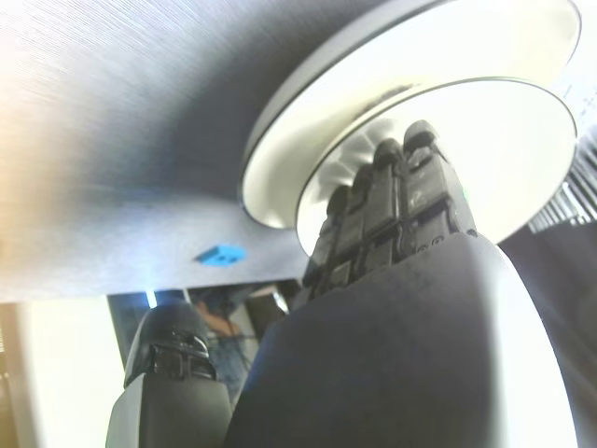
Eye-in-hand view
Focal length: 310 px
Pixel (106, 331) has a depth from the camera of 45.1 cm.
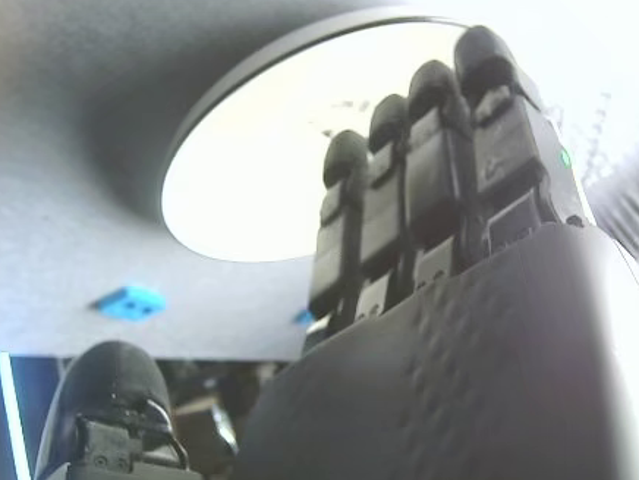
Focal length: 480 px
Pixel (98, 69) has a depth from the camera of 17.9 cm.
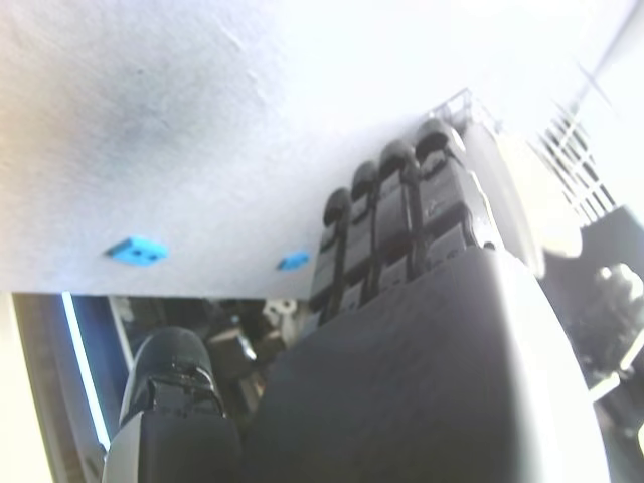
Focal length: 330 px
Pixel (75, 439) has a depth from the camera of 42.3 cm.
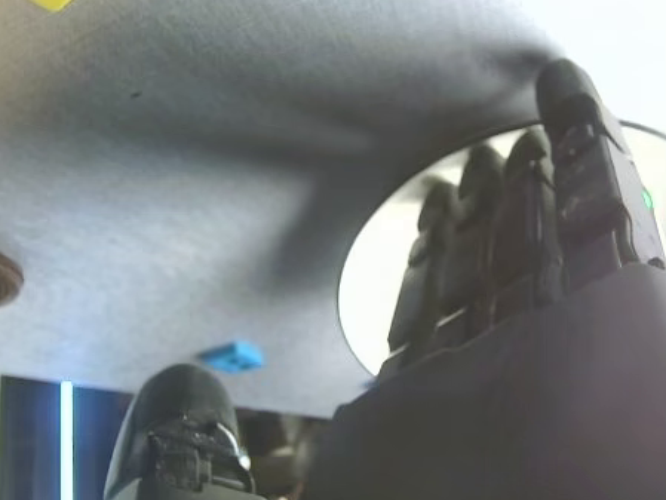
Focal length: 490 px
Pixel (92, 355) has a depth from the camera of 29.1 cm.
